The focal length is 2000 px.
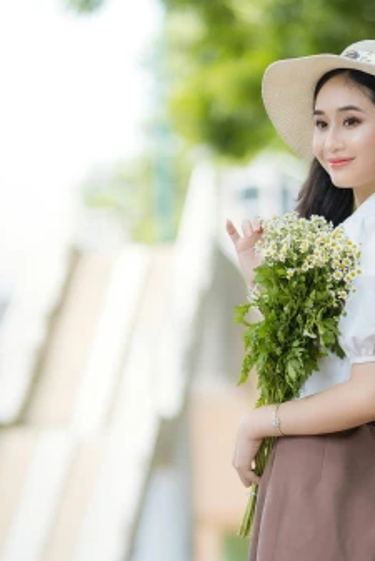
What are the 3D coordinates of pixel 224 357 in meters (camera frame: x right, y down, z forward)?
(0.55, 1.16, 30.30)

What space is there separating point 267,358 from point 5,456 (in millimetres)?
19507

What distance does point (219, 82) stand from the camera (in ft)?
68.1

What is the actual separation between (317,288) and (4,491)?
18.9 m

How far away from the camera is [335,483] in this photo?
4181 mm

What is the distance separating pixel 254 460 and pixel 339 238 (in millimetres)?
524

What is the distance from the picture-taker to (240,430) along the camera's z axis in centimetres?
423

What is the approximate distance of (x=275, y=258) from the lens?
4.30m

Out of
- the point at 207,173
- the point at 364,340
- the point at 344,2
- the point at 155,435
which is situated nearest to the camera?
the point at 364,340

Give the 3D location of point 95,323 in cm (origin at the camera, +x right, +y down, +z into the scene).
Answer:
(-125, 59, 2736)

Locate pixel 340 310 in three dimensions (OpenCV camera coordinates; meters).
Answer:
(0.33, 0.06, 4.25)

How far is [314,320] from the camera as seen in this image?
4.22 meters

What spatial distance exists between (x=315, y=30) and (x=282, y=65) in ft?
49.3

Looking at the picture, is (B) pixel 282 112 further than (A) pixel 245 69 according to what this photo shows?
No

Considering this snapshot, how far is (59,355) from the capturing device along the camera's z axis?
26.6 metres

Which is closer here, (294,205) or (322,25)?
(294,205)

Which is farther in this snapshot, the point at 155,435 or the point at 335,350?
the point at 155,435

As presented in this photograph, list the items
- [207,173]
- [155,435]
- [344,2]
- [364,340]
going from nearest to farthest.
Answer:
[364,340]
[344,2]
[155,435]
[207,173]

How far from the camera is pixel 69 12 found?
64.3 ft

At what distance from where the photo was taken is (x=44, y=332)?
26.8 m

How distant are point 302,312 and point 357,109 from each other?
0.50 metres

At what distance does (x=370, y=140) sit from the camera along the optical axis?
4406 mm

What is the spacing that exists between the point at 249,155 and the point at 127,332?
5392mm
